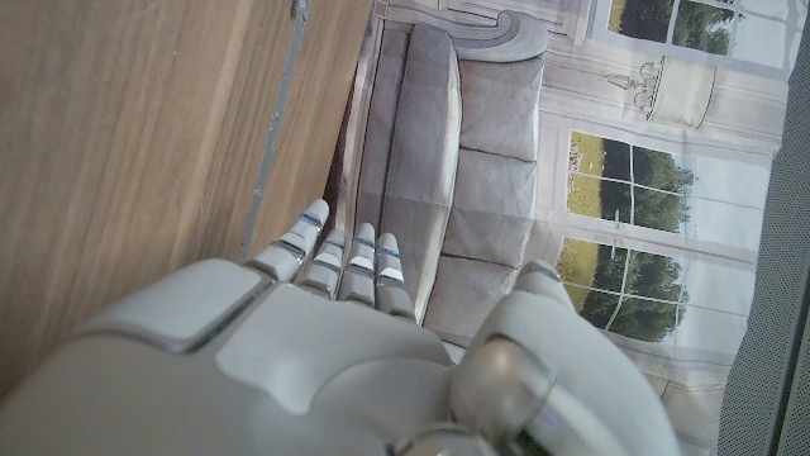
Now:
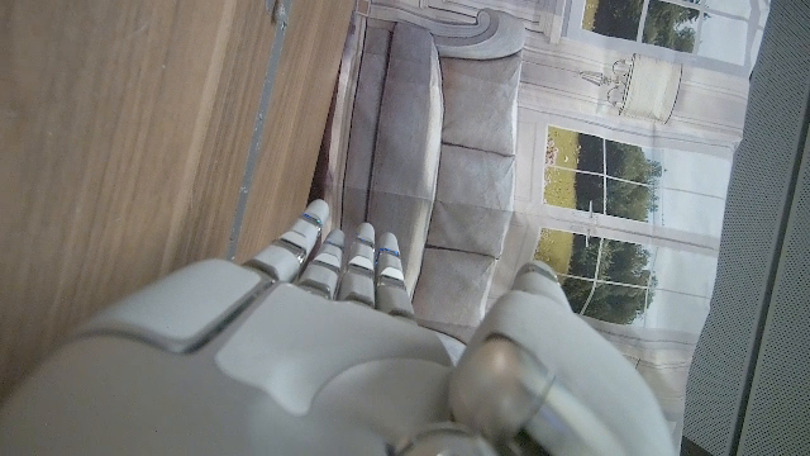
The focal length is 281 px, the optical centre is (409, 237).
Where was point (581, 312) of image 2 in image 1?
[606, 327]
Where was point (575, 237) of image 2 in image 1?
[600, 248]
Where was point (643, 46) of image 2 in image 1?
[673, 48]
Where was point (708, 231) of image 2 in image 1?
[744, 243]
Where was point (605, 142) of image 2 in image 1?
[632, 148]
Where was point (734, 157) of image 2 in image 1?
[773, 165]
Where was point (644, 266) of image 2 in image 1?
[675, 280]
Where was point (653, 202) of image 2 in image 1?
[685, 212]
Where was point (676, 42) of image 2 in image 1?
[709, 44]
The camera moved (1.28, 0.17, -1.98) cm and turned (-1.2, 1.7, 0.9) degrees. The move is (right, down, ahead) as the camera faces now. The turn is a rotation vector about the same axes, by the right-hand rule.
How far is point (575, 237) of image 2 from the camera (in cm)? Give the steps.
In image 1: (600, 248)
Lens distortion: small
With the camera's turn undone = (600, 248) rotated by (1.2, -1.7, -0.9) degrees = (588, 239)
Parallax in x = 588 - 575 = 13 px
Pixels from centre = 588 - 409 = 179 px
Depth = (focal length * move right - pixels from centre * move ahead) / parallax = (281 * 1.28 - 179 * (-1.98)) / 13 = (359.68 - (-354.42)) / 13 = 714.1 / 13 = 54.9 cm
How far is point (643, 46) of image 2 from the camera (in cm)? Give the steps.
In image 1: (673, 48)
Lens distortion: small, but non-square pixels can throw off triangulation
Estimated depth ≈ 58.6 cm
